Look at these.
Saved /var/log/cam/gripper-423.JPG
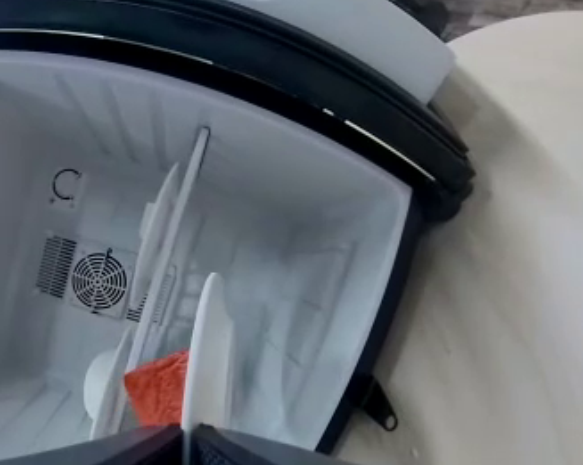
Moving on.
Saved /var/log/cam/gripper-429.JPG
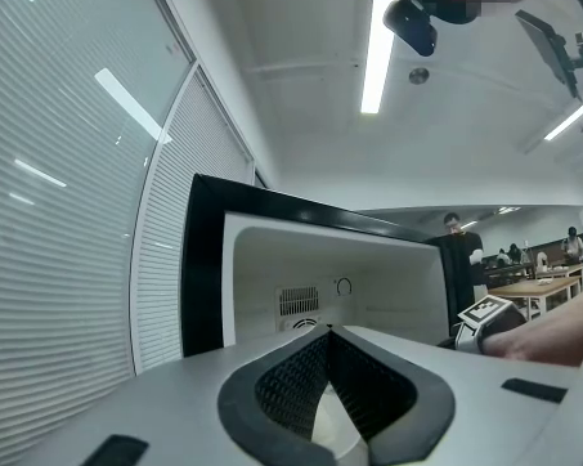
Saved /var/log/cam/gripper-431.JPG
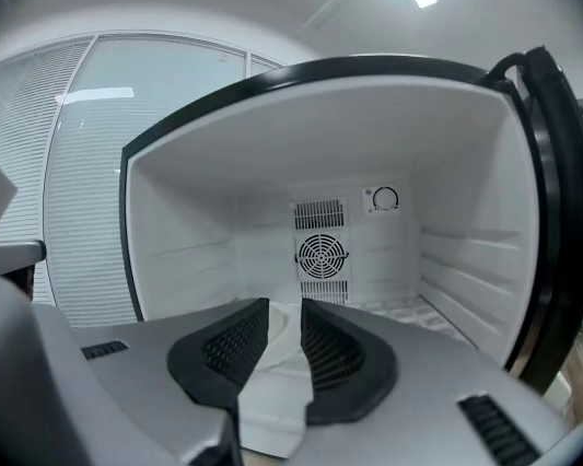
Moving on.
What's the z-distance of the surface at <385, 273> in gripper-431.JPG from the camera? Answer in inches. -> 11 inches
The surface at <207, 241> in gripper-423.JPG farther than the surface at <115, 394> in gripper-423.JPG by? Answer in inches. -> 8 inches
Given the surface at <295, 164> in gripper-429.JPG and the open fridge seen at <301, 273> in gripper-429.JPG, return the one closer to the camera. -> the open fridge seen at <301, 273> in gripper-429.JPG
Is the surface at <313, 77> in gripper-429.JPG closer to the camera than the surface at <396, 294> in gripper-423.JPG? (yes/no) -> no
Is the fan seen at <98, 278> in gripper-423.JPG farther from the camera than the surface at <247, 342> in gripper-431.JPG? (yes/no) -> yes
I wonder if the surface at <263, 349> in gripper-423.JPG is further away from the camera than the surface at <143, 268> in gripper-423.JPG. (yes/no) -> yes
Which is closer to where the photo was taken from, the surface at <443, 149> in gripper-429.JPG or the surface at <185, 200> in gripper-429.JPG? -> the surface at <185, 200> in gripper-429.JPG
